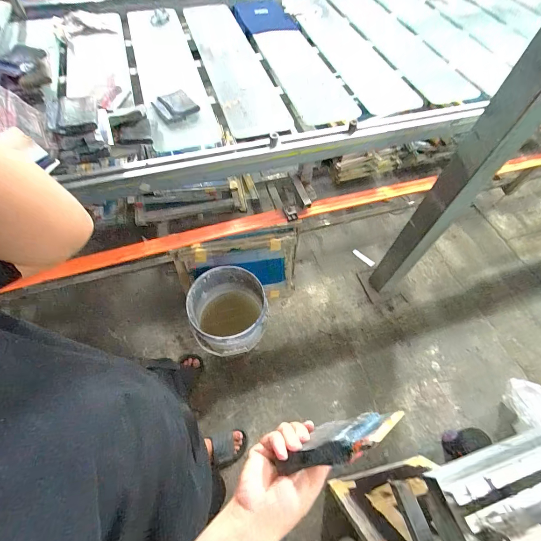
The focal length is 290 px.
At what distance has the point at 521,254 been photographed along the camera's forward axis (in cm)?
168.9

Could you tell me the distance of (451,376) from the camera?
131.3cm

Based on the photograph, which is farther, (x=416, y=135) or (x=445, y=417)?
(x=445, y=417)

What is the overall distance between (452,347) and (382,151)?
104.0 centimetres

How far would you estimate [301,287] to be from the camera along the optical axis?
149.9 cm

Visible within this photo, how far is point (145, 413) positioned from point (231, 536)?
0.154 m

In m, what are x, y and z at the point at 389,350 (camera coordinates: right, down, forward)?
(0.550, 0.371, 1.362)

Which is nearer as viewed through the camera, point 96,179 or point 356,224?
point 96,179

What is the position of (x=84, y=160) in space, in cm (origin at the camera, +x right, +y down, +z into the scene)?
(-46.5, -27.6, 73.5)

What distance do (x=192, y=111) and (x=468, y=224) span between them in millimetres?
1695

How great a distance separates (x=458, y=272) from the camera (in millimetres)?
1600

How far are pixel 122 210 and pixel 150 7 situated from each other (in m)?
0.837

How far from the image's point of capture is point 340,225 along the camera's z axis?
5.114 ft

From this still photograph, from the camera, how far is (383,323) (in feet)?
4.693

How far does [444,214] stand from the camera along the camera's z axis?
1.038 meters

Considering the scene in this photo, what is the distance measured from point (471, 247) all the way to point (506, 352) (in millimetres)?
593

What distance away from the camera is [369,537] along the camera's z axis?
0.761 meters

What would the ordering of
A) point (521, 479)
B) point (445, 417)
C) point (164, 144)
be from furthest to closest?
point (445, 417)
point (164, 144)
point (521, 479)

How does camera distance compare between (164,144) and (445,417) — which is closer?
(164,144)

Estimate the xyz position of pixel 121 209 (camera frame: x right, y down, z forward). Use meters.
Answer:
(-0.638, -0.261, 1.257)

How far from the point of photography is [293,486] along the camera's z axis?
12.33 inches

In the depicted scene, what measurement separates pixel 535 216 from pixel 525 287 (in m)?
0.614

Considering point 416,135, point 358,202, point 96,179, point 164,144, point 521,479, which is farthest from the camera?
point 358,202
